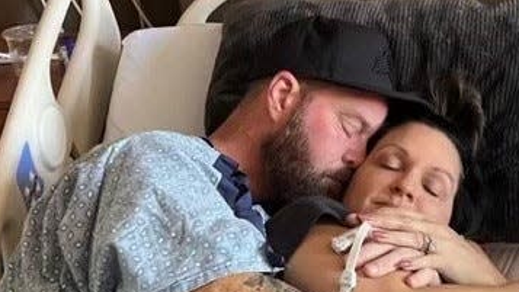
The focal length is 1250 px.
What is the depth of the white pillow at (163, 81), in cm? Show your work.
Endpoints: (186, 24), (186, 134)
Physical size ≈ 19.3 cm
Size in the image = 134 − 24 = 110 px
Depth = focal length × physical size / size in the image = 1250 × 19.3 / 110 = 219.3 cm
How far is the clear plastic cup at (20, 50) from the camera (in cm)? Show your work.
Endpoints: (33, 23), (17, 72)
Physical size ≈ 10.9 cm
Size in the image = √((33 − 17)² + (72 − 23)²) = 52 px
Depth = focal length × physical size / size in the image = 1250 × 10.9 / 52 = 262.0 cm
